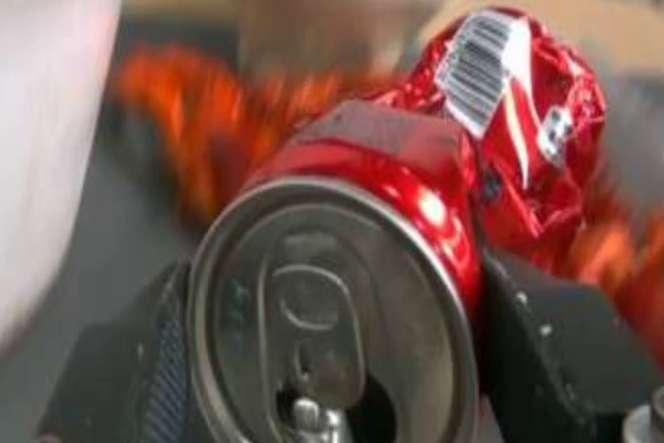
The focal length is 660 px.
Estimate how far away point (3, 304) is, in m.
0.160
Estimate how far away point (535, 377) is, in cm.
9.6
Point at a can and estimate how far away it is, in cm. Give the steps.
Pixel: (338, 272)
Edges: (189, 316), (471, 319)
Size in pixels = √((471 - 189)² + (319 - 316)²) = 282 px
Actual size ≈ 5.0 cm
Distance = focal length · actual size / size in pixels = 660 · 5.0 / 282 = 11.7 cm
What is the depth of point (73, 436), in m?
0.087
